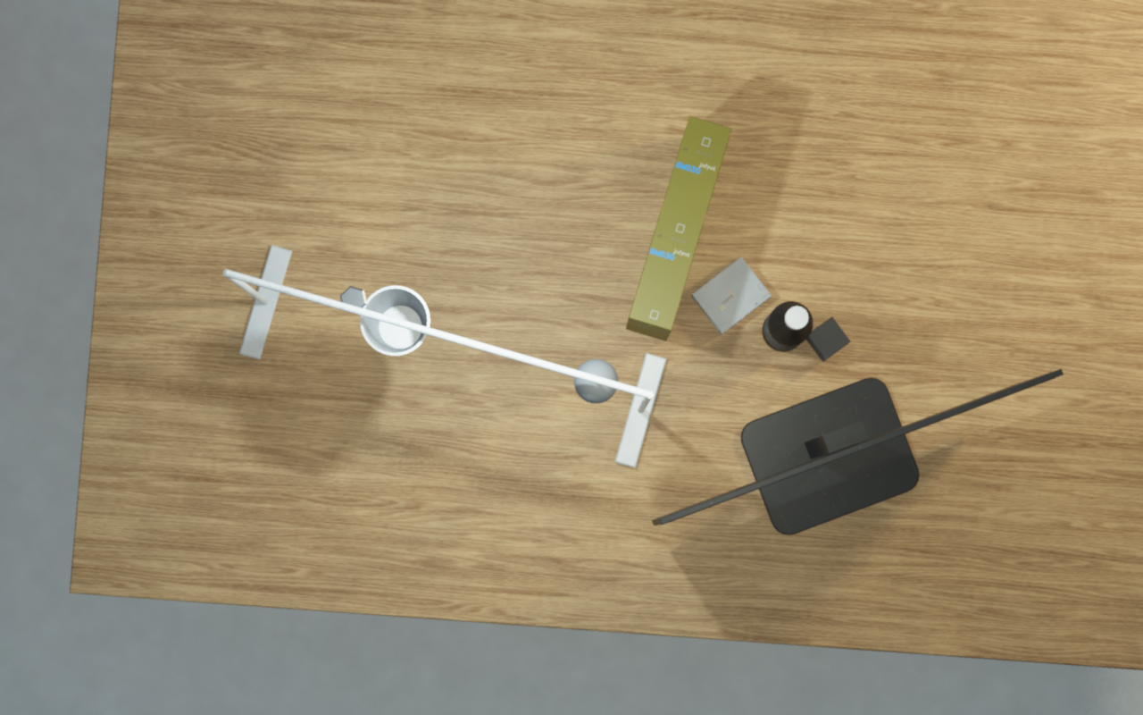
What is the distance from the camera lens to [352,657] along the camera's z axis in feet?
14.491

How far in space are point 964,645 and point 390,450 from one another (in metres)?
0.852

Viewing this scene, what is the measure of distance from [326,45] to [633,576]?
87.0cm

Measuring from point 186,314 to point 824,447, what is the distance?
934 mm

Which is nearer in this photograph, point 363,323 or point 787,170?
point 363,323

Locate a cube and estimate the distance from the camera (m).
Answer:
(828, 339), 3.650 m

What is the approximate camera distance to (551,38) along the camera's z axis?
3723mm

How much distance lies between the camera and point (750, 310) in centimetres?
367.0

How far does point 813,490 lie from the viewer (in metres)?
3.670

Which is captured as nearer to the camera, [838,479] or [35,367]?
[838,479]

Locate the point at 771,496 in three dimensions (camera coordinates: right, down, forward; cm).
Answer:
(28.2, 19.5, 367.0)

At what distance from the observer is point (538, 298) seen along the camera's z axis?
145.60 inches

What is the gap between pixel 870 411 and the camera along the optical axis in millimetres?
3677

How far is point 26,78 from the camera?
176.50 inches

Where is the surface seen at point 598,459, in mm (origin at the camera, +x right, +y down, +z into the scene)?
(38, 144, 3683)

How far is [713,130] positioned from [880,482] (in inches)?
22.10

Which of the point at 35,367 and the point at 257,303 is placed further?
the point at 35,367

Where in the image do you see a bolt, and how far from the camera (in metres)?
[354, 297], 3.297 metres

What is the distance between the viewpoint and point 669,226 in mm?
3504
